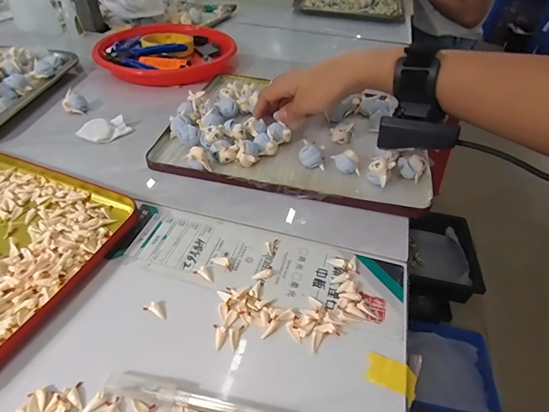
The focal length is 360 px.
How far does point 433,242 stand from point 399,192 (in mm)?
938

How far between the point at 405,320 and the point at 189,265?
0.175m

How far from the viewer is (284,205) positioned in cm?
35.1

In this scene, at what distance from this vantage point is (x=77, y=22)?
2.153 ft

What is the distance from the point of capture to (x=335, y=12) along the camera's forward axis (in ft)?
2.672

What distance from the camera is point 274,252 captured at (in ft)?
1.021

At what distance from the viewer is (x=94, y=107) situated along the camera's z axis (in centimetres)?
48.5

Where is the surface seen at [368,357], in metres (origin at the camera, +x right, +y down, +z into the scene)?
(0.065, 0.104, 0.247)

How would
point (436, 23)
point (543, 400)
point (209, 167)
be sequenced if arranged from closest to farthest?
point (209, 167) < point (543, 400) < point (436, 23)

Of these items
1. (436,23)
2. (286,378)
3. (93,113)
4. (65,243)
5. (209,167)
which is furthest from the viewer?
(436,23)

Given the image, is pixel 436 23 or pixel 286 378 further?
pixel 436 23

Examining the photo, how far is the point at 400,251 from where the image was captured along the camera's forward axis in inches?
12.44

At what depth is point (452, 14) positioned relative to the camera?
104.0cm

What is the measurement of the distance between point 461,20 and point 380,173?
959mm

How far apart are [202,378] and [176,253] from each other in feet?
0.356

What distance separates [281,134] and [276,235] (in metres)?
0.139

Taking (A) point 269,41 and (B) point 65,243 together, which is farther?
(A) point 269,41

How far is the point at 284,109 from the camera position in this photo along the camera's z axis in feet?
1.340

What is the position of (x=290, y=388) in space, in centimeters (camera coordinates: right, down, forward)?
(1.0, 11.7, 23.0)

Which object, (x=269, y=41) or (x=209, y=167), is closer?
(x=209, y=167)

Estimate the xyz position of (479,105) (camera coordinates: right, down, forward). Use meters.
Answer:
(0.169, -0.083, 0.296)

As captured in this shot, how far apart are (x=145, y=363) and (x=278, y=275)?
115mm

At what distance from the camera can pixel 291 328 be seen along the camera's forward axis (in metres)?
0.256
